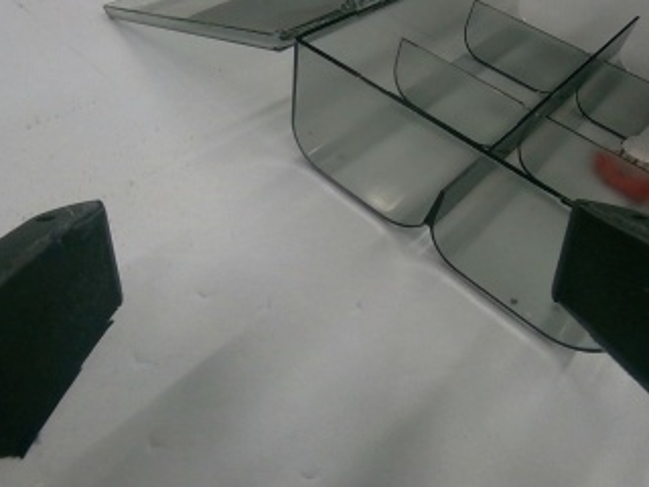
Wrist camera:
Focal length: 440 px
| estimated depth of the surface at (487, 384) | 12.1 centimetres |
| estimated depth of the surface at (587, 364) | 12.9 centimetres |
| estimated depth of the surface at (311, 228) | 14.5 centimetres |
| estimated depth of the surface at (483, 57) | 22.5 centimetres |
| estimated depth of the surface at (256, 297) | 12.7 centimetres |
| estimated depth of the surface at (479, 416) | 11.5 centimetres |
